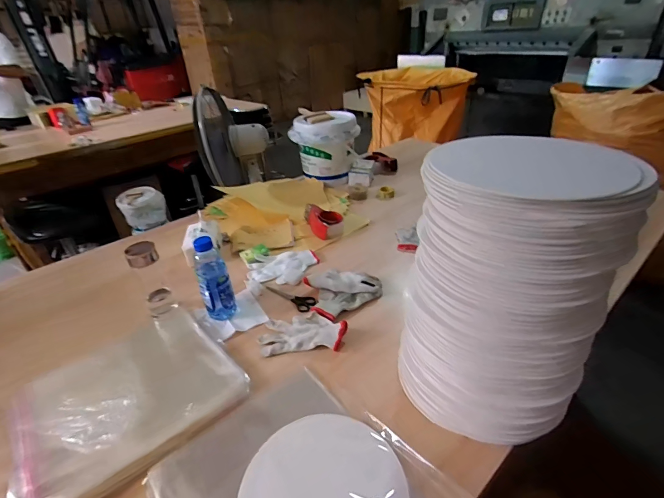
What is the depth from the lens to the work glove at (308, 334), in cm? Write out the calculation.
Edge pixels: (258, 339), (347, 330)
Physical size across the line of sight ≈ 19.3 cm
Size in pixels = √((347 − 258)² + (339 − 330)²) = 89 px
Focal length ≈ 360 px
Depth = focal length × physical size / size in pixels = 360 × 19.3 / 89 = 78.1 cm
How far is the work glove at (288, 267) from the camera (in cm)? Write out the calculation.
Edge pixels: (248, 267), (319, 262)
Physical size across the line of sight ≈ 19.6 cm
Size in pixels = √((319 − 248)² + (267 − 262)²) = 71 px
Depth = focal length × physical size / size in pixels = 360 × 19.6 / 71 = 99.4 cm
